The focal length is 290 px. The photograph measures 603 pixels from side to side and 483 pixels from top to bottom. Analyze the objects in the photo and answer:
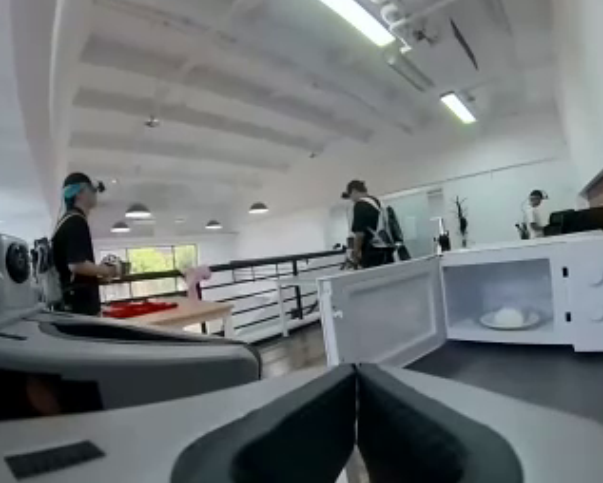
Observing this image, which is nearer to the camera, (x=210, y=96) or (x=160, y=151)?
(x=210, y=96)

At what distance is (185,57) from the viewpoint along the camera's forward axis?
3136 mm

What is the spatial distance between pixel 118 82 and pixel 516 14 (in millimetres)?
4859

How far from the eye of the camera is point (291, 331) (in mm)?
4320

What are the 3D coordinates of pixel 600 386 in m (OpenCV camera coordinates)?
(0.494, 0.268, 0.302)

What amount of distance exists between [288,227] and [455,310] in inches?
213.82

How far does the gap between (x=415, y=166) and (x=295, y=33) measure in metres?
3.62

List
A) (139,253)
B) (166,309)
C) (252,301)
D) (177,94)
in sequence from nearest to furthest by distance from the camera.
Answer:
(166,309) < (177,94) < (252,301) < (139,253)

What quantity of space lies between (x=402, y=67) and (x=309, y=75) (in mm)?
1473

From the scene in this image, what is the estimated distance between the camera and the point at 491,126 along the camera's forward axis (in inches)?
168.46

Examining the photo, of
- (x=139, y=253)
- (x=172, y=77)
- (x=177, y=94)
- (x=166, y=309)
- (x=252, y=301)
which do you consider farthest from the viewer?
(x=139, y=253)

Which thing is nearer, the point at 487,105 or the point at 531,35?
the point at 531,35

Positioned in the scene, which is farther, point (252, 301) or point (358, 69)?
point (252, 301)

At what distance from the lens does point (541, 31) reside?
197.9 cm

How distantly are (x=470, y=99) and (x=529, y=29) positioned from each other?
57.02 inches

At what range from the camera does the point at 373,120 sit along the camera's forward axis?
17.549 feet

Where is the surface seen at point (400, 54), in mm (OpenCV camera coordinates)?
(892, -1810, 2316)

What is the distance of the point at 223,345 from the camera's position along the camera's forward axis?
11.7cm

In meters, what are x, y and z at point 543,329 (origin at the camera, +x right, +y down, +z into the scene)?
(0.556, 0.222, 0.516)

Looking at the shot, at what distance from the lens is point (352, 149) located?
625.6 cm

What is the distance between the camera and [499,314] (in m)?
0.62

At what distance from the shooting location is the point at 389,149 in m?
5.74

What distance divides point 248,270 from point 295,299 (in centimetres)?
102.5
